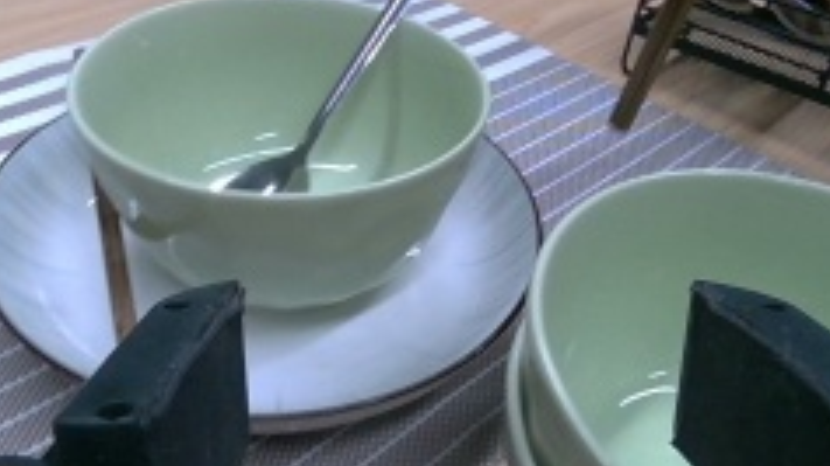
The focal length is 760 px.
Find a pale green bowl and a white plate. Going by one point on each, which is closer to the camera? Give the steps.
Pale green bowl: at (201, 85), depth ≈ 26.2 cm
White plate: at (344, 359), depth ≈ 23.5 cm
Depths: 23.5 < 26.2
Closer: white plate
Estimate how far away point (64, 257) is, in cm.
25.0
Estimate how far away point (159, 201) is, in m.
0.190
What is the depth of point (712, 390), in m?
0.093
